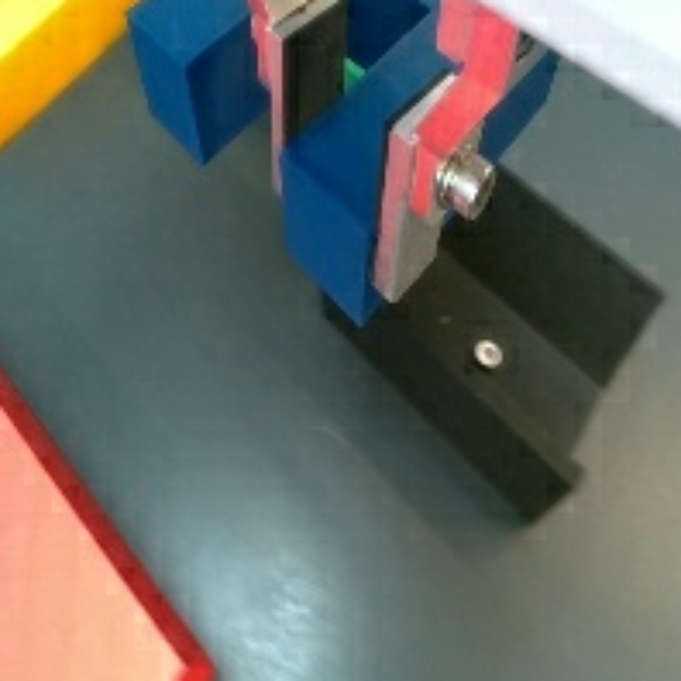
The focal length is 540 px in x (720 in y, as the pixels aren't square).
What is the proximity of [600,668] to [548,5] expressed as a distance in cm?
21.2

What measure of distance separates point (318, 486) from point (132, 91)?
21.3 cm

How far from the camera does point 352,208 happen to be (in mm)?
141

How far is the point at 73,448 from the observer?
24.5 cm

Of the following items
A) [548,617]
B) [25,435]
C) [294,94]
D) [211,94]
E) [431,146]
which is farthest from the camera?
[548,617]

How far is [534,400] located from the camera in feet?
0.809

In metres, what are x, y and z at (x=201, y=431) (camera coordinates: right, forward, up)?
(-0.065, 0.248, -0.032)

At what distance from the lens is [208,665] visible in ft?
0.675

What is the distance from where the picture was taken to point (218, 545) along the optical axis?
0.232m

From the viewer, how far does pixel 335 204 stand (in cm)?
14.3

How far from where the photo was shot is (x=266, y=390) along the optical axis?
255 millimetres

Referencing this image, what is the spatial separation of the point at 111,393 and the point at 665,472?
0.255m

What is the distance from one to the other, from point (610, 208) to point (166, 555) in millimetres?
256

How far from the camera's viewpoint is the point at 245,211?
0.944ft

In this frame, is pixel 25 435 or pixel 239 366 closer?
pixel 25 435

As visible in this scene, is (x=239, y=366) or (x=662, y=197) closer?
(x=239, y=366)

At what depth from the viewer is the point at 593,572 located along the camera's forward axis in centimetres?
23.0

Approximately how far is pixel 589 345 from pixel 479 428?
0.069 meters

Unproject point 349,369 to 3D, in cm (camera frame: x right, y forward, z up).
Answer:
(0.4, 25.8, -1.0)

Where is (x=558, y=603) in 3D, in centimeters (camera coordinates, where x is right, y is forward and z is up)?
(8.9, 22.6, -8.1)

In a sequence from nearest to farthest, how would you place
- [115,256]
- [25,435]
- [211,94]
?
1. [211,94]
2. [25,435]
3. [115,256]

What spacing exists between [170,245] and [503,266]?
0.556 ft

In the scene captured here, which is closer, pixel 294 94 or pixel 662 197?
pixel 294 94
